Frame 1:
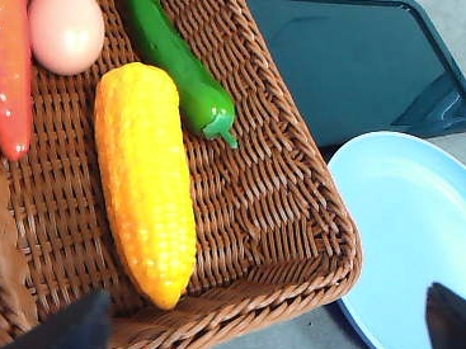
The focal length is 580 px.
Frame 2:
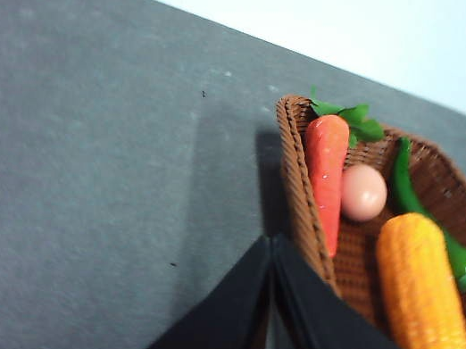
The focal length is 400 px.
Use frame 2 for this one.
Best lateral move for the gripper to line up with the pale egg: right.
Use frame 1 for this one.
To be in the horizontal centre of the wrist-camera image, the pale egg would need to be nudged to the right.
